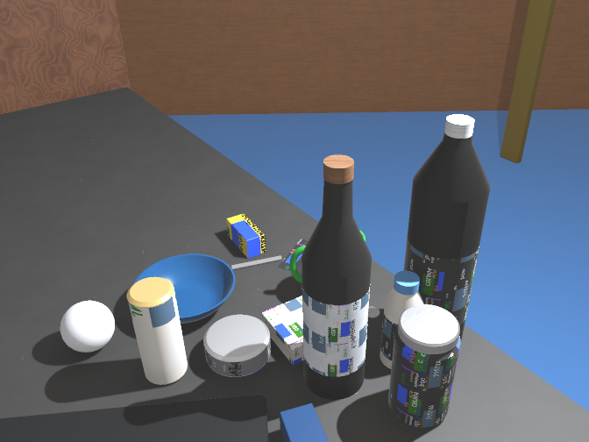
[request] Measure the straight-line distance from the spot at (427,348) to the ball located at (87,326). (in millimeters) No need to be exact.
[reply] 423
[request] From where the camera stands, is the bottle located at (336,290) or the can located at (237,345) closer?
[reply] bottle
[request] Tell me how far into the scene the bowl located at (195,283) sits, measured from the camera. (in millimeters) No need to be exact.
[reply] 868
